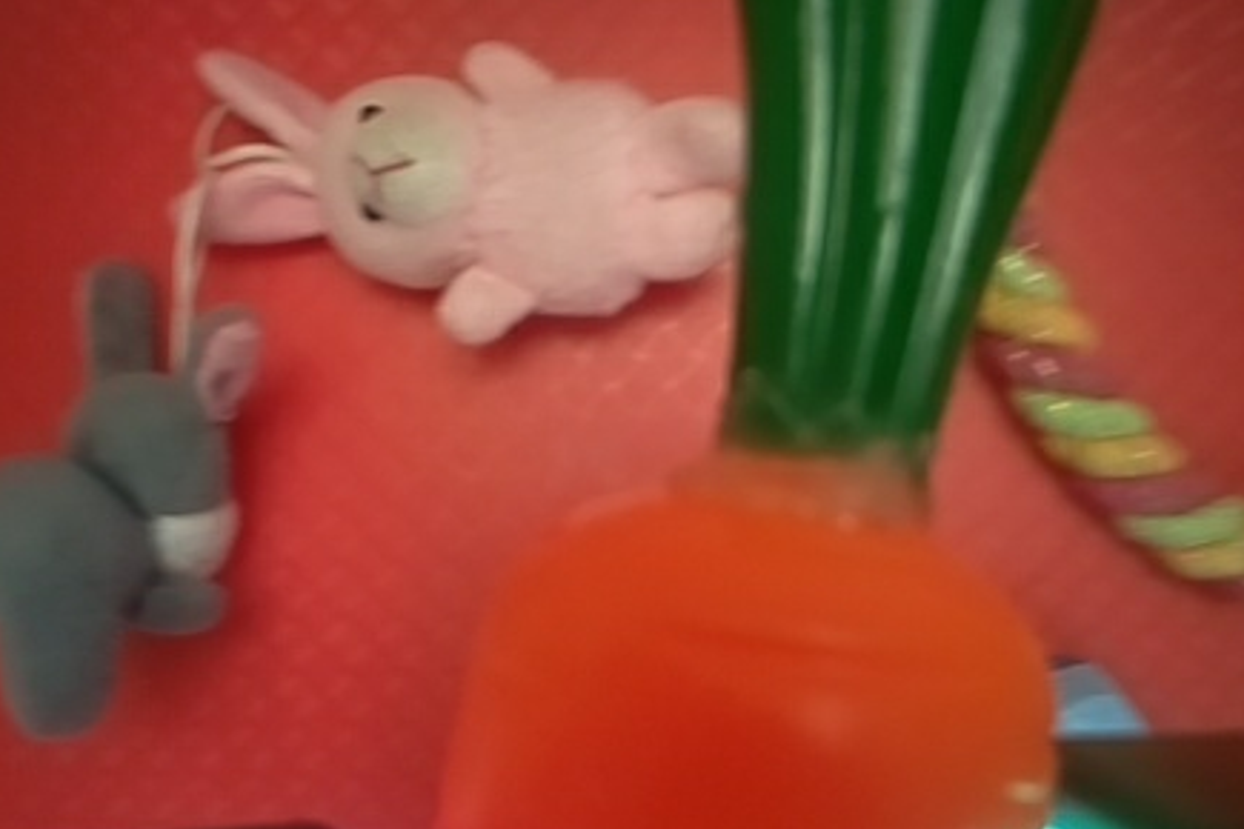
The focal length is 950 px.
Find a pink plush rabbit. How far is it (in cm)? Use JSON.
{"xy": [524, 190], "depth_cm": 16.5}
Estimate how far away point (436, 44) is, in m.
0.193
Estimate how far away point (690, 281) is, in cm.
19.8
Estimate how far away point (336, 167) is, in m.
0.168
